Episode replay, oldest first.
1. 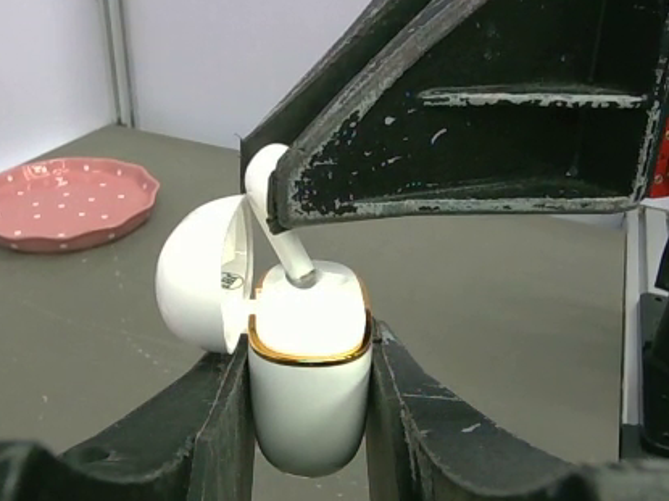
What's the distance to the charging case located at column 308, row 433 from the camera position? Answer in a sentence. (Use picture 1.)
That's 10.7 centimeters.
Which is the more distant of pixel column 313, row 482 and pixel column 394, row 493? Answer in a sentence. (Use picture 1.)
Pixel column 313, row 482 is the farther one.
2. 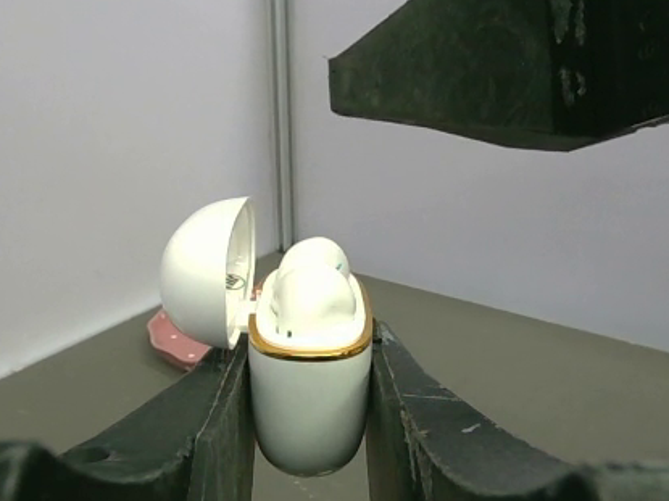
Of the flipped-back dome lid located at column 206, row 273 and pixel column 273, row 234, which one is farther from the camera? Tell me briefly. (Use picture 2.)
Looks like pixel column 273, row 234.
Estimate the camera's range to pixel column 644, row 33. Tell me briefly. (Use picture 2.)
16.2 centimeters or so.
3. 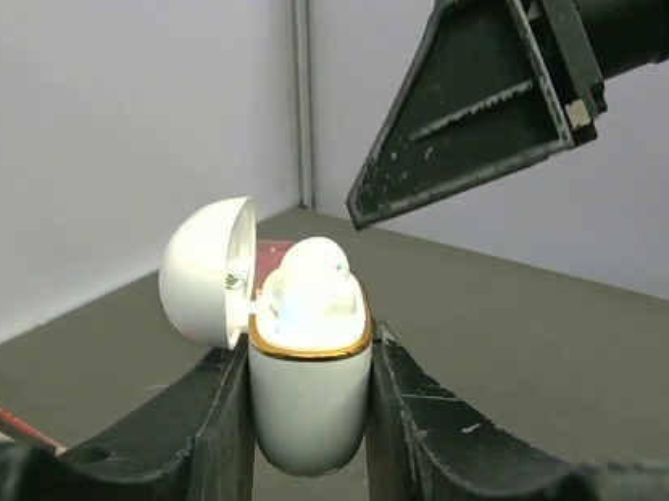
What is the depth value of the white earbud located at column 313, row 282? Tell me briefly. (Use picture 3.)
Roughly 10.8 centimeters from the viewpoint.
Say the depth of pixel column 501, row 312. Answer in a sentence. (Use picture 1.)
It's about 55.7 centimeters away.
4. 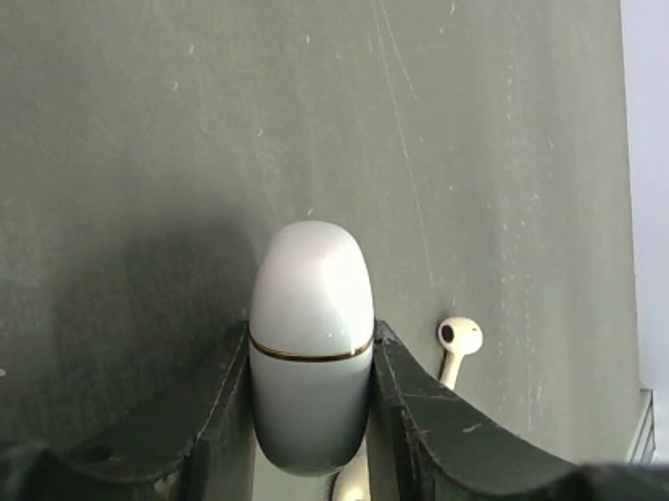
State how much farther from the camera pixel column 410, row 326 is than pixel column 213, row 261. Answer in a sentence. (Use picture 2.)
My estimate is 66.7 centimeters.
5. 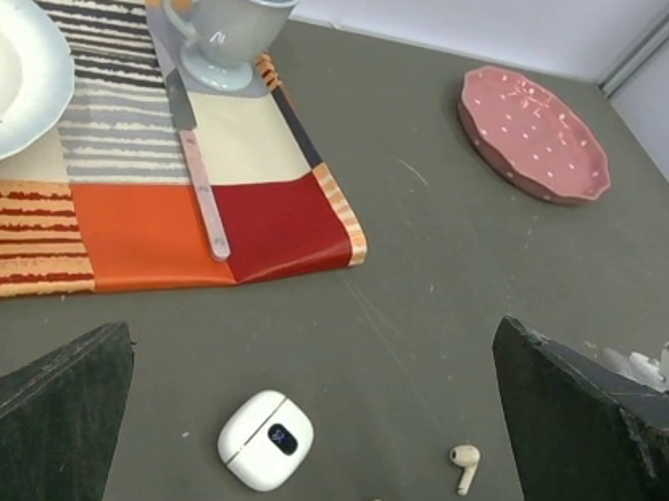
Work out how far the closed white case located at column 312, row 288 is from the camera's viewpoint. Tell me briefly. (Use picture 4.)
11.5 centimeters, roughly.
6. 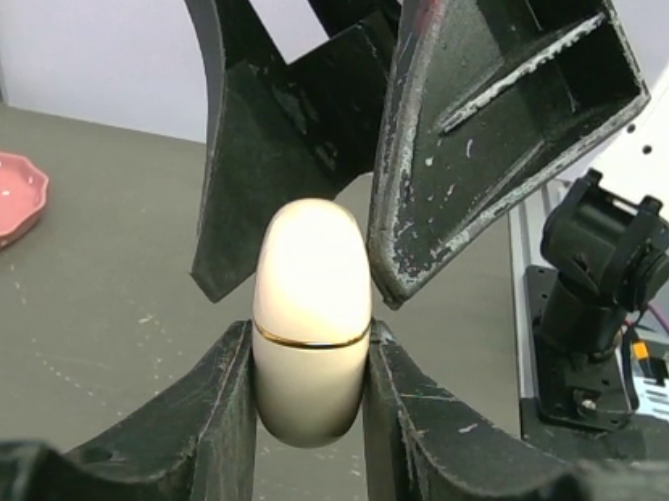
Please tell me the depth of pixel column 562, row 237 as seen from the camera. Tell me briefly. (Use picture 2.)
Estimated at 80.5 centimeters.
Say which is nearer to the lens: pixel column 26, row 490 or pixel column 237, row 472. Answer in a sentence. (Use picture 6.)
Pixel column 26, row 490 is closer.
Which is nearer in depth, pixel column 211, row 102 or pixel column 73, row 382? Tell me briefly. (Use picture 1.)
Pixel column 73, row 382, I think.
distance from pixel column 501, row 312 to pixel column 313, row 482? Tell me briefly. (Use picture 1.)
24.9 centimeters
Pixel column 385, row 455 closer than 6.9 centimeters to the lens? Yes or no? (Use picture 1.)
no
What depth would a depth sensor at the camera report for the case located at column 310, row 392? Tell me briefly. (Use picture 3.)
Roughly 10.5 centimeters from the viewpoint.
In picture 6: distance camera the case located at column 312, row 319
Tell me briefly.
Somewhere near 10.9 centimeters.
